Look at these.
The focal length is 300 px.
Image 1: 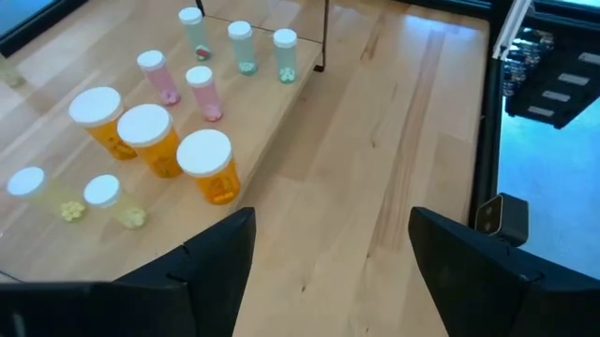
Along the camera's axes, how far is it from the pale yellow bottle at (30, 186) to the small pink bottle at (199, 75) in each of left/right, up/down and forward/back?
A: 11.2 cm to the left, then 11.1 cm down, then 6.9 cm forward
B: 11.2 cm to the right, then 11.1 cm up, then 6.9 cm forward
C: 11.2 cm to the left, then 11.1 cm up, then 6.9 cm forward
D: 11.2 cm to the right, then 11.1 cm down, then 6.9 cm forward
B: 11.2 cm to the right, then 11.1 cm up, then 6.9 cm forward

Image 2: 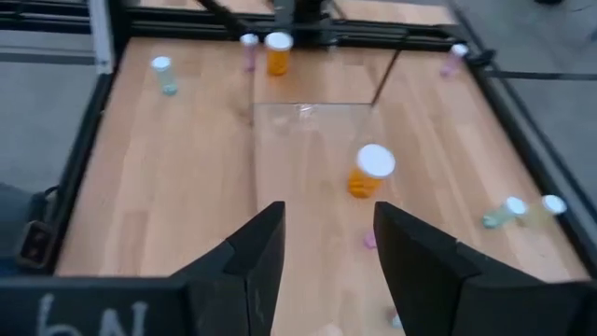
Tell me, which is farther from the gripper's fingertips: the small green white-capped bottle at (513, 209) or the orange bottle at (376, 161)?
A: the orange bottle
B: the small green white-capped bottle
B: the small green white-capped bottle

